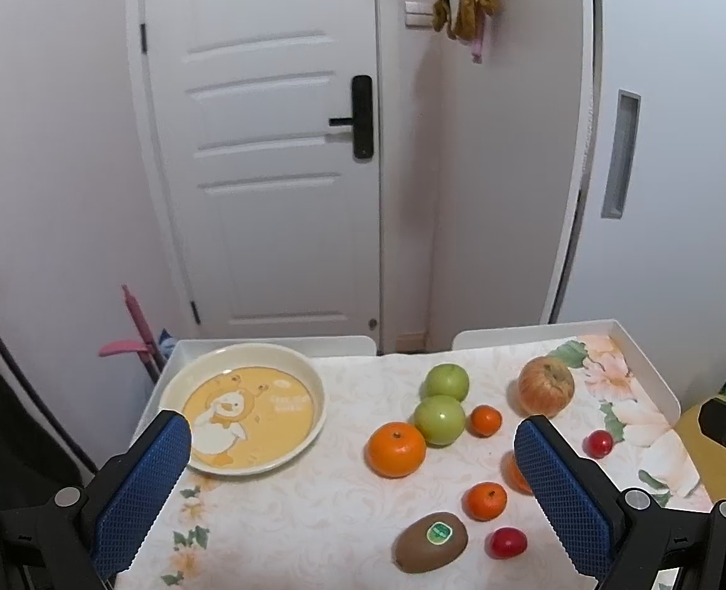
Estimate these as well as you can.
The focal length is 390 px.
Which has more distance from the camera: the spot at pixel <243, 162> or the yellow duck plate at <244, 407>? -> the spot at pixel <243, 162>
i need the depth for the kiwi at <432, 542>
Round it. -> 26 cm
What's the camera's distance to the white door at <263, 141>? Round it. -> 113 cm
Is the spot at pixel <512, 110> farther from the camera than the red-yellow apple at <545, 386>? Answer yes or no. -> yes
If you stretched a string from the kiwi at <432, 542> straight to the spot at pixel <205, 218>, how long would it be? Round it. -> 125 cm
Is the distance from the camera to the spot at pixel <163, 580> greater than the distance to the spot at pixel <209, 314>? Answer yes or no. -> no
Is the gap between the camera and the spot at pixel <440, 579> smaller than 20 cm? Answer yes or no. -> no
